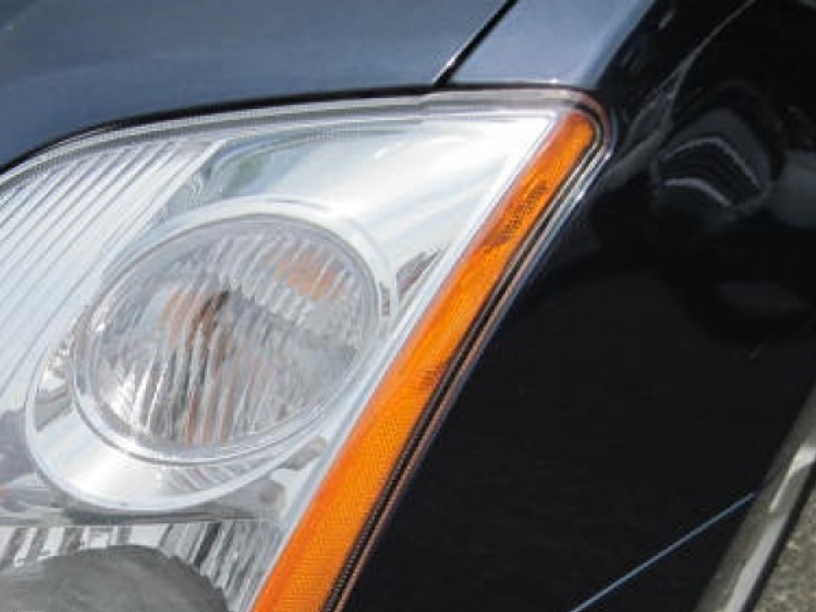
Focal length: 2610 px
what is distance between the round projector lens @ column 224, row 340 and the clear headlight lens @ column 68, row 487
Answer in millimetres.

90 millimetres

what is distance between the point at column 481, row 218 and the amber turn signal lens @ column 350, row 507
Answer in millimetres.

132 millimetres

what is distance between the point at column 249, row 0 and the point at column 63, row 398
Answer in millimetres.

206 millimetres

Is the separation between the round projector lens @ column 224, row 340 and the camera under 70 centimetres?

no

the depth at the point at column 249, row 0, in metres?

1.161 metres

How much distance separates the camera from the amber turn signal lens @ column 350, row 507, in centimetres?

106.5 centimetres

